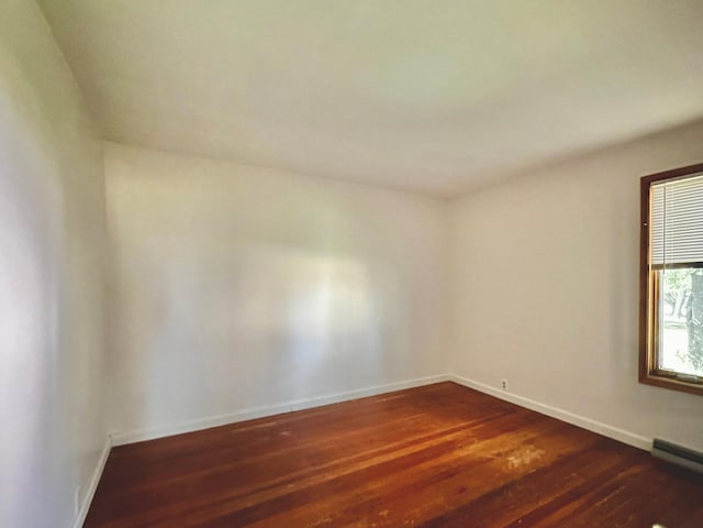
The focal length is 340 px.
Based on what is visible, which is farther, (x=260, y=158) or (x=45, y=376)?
(x=260, y=158)

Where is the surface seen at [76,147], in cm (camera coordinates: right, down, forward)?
(-159, -67, 194)

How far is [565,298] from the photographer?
3.27 metres

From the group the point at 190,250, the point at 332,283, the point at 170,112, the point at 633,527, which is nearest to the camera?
the point at 633,527

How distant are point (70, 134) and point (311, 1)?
4.91 feet

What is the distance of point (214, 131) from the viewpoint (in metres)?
2.61

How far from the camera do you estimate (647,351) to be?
106 inches

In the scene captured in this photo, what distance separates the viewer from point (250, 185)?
3.35 m

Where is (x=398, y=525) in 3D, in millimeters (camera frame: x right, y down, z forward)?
(260, 1453, 1869)

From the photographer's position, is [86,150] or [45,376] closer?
[45,376]

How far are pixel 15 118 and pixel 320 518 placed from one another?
232cm

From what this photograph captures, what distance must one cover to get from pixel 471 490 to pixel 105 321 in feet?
9.78

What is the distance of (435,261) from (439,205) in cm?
78

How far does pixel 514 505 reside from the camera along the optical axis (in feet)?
6.67

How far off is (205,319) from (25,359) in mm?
1870

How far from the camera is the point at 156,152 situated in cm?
295

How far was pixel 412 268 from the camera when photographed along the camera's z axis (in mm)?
4371

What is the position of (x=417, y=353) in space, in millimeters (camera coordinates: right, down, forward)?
(867, 1168, 4379)

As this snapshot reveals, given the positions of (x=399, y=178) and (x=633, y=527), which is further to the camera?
(x=399, y=178)

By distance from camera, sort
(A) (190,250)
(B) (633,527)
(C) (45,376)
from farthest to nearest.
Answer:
(A) (190,250), (B) (633,527), (C) (45,376)

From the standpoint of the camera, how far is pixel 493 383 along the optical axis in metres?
4.00

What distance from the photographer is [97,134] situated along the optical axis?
8.25 feet

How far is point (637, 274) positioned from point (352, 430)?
2.76 metres
